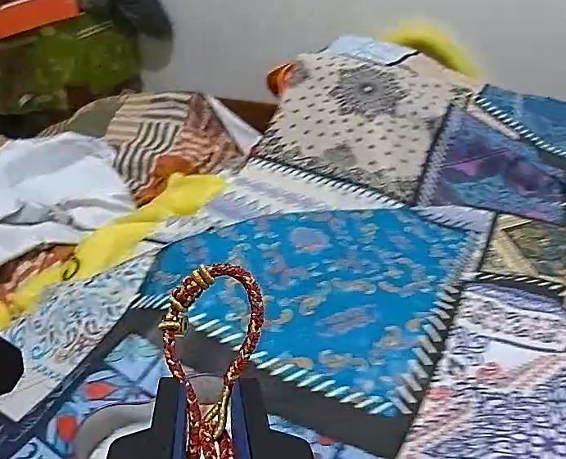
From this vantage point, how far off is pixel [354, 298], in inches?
around 14 inches
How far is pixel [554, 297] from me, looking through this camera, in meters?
around 0.36 meters
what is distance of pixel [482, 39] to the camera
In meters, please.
around 1.33 meters
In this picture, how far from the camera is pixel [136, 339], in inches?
around 13 inches
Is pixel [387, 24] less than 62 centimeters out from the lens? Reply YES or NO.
NO
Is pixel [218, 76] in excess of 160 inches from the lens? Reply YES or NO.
NO
